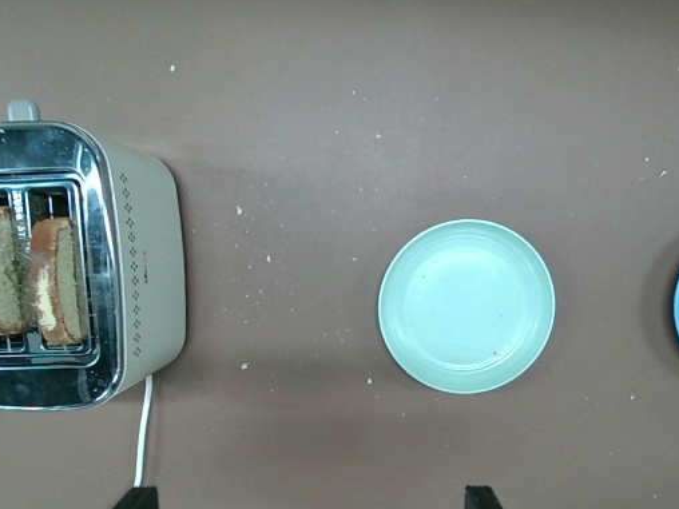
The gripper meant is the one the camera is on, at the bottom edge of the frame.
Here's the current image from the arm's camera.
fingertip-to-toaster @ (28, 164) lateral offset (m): left 0.252
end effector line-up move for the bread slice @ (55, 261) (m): left 0.214; up 0.072
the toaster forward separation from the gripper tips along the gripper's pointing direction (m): 0.273
